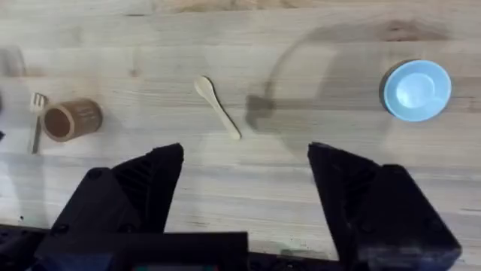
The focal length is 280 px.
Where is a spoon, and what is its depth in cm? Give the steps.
Position in the image: (216, 106)
Edge pixels: (197, 78), (240, 135)
Apparent size = √((240 - 197)² + (135 - 78)²) = 71 px
True size ≈ 10.8 cm
Distance from the camera = focal length · true size / apparent size = 280 · 10.8 / 71 = 42.6 cm
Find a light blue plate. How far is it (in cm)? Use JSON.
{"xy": [415, 89], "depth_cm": 36.3}
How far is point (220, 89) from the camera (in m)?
0.411
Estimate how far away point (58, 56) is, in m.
0.444
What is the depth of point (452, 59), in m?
0.353
